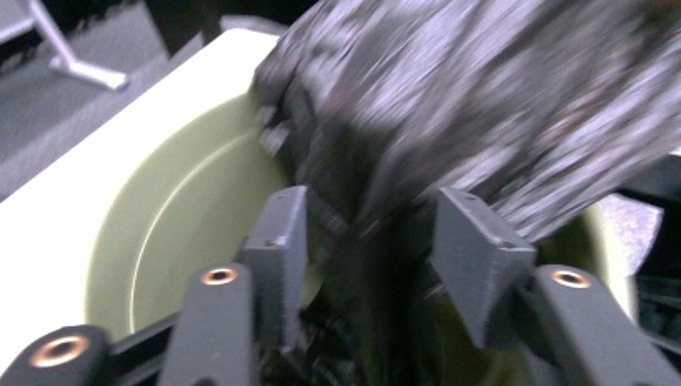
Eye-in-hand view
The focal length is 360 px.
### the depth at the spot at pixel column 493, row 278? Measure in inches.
2.8 inches

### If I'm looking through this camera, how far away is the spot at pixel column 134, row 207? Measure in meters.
0.172 meters

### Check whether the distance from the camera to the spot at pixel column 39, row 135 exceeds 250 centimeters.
No

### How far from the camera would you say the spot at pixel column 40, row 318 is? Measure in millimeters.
330 millimeters

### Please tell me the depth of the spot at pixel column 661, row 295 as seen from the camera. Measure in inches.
17.7 inches

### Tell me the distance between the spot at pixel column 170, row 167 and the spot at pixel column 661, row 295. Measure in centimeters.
57.4 centimeters

